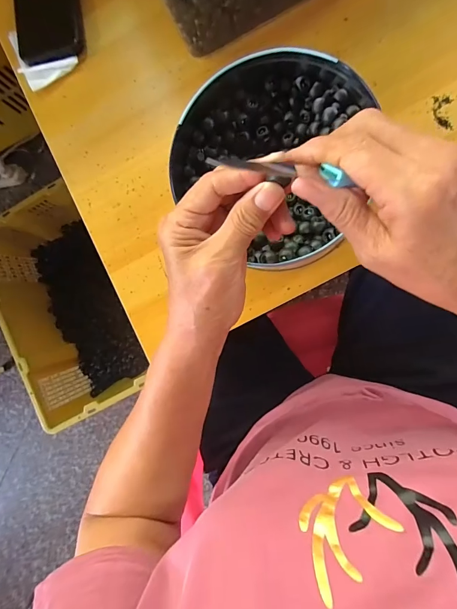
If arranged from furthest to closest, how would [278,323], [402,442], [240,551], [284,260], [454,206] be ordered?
[278,323] → [284,260] → [402,442] → [240,551] → [454,206]

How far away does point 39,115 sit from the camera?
1.305ft

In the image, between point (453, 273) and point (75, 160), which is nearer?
point (453, 273)

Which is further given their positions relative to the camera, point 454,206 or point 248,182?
point 248,182

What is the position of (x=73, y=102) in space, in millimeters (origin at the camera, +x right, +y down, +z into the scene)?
(-188, -245, 394)

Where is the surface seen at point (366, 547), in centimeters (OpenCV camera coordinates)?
(7.3, 12.7, 19.3)

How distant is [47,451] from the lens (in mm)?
991

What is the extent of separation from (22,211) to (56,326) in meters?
0.289

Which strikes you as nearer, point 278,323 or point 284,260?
point 284,260

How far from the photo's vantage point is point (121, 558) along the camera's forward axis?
25.6 centimetres

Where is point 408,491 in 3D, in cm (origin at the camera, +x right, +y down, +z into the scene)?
(10.5, 10.9, 21.2)

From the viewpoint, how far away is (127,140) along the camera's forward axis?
38.5 cm

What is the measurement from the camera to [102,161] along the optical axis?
0.388m

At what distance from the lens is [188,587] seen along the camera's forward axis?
0.192 meters

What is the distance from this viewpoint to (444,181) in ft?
0.542

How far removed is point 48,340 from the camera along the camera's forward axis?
2.681 feet

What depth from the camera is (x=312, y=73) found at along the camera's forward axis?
315mm

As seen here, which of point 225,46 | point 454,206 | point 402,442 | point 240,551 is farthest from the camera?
point 225,46

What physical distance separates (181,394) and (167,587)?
11.1 centimetres

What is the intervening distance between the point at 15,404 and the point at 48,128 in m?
0.870

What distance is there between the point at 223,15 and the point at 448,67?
0.776 feet

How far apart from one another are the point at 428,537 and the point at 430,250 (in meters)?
0.148

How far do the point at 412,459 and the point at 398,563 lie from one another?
79 mm
